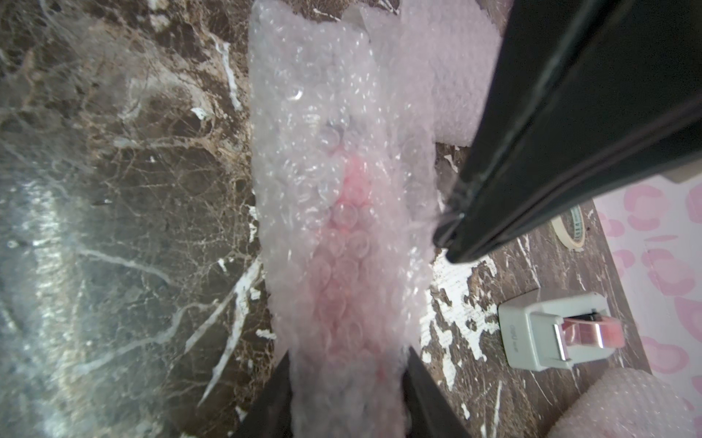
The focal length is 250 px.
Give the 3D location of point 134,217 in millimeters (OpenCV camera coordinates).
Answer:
(-96, -1, 109)

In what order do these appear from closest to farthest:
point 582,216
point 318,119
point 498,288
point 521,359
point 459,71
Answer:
point 318,119 < point 459,71 < point 521,359 < point 498,288 < point 582,216

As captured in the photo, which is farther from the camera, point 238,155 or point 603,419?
point 603,419

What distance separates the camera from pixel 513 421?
21.1cm

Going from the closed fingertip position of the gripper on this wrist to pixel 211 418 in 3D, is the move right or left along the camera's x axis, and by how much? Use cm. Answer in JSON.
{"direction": "left", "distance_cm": 6.1}

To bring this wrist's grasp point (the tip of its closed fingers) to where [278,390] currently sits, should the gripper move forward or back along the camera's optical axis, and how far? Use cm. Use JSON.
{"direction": "back", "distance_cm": 2.3}

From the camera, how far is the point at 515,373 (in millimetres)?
226

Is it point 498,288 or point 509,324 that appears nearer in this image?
point 509,324

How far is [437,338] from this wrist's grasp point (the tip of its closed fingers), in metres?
0.117

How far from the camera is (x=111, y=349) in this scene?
0.097m

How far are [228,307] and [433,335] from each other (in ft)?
0.475

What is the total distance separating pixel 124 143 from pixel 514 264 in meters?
0.330

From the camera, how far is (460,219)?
0.207 ft

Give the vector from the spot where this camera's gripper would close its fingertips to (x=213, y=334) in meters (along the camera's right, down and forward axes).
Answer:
(-0.064, 0.000, 0.020)

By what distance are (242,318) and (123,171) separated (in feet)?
0.275

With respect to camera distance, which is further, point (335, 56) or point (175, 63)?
point (175, 63)

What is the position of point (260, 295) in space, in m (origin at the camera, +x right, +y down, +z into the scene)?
(-0.046, 0.037, 0.129)

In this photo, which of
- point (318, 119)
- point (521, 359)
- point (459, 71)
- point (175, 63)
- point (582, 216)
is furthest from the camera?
point (582, 216)

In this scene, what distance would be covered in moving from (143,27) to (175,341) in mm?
147

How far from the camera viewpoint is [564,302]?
0.227 m

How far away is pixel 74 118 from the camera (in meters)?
0.106

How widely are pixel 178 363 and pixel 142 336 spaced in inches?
0.72

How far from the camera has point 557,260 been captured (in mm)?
321

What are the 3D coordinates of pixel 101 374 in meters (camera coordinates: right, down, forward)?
(-0.096, 0.056, 0.095)

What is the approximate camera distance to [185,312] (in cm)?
11.2

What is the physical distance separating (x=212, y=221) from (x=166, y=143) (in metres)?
0.042

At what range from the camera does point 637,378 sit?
278 millimetres
